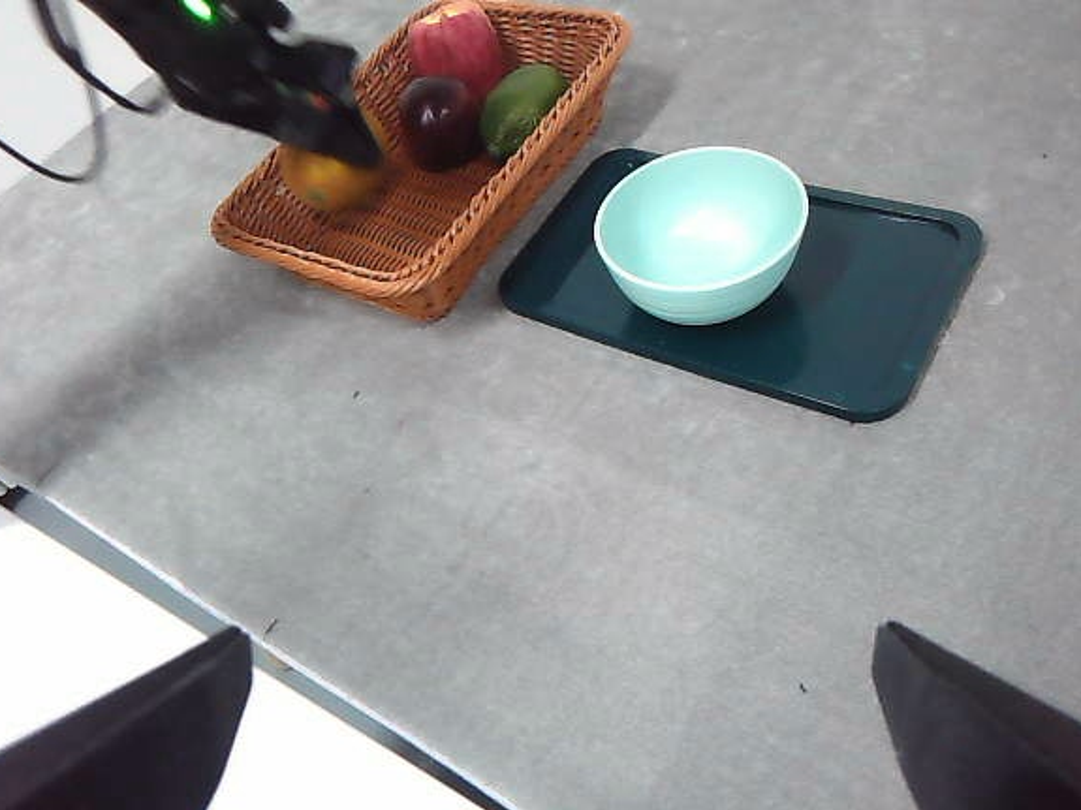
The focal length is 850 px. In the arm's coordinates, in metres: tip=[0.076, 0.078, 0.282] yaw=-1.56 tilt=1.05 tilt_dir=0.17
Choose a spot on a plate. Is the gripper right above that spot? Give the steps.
Plate: pixel (867, 320)
Going straight down, the gripper lands: below the image
Error right in the image ≈ 0.110 m
Error up in the image ≈ 0.306 m
Image right, in the arm's axes = (cos(yaw), sin(yaw)) = (cos(-1.56), sin(-1.56)) = (0.011, -1.000)
Image up, in the arm's axes = (-sin(yaw), cos(yaw)) = (1.000, 0.011)
Move = error right * image right + error up * image up = 0.110 * (0.011, -1.000) + 0.306 * (1.000, 0.011) = (0.307, -0.107) m
Target = tip + move = (0.076, 0.078) + (0.307, -0.107) = (0.383, -0.029) m
Distance to move = sqrt(0.307^2 + (-0.107)^2) = 0.325 m
Lined up (within 0.02 m)? 0.325 >= 0.02, so no
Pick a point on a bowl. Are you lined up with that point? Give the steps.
Bowl: pixel (704, 230)
Going straight down, the gripper lands: below the image
Error right in the image ≈ 0.027 m
Error up in the image ≈ 0.380 m
Image right, in the arm's axes = (cos(yaw), sin(yaw)) = (cos(-1.56), sin(-1.56)) = (0.011, -1.000)
Image up, in the arm's axes = (-sin(yaw), cos(yaw)) = (1.000, 0.011)
Move = error right * image right + error up * image up = 0.027 * (0.011, -1.000) + 0.380 * (1.000, 0.011) = (0.380, -0.023) m
Target = tip + move = (0.076, 0.078) + (0.380, -0.023) = (0.456, 0.055) m
Distance to move = sqrt(0.380^2 + (-0.023)^2) = 0.381 m
Lined up (within 0.02 m)? 0.381 >= 0.02, so no
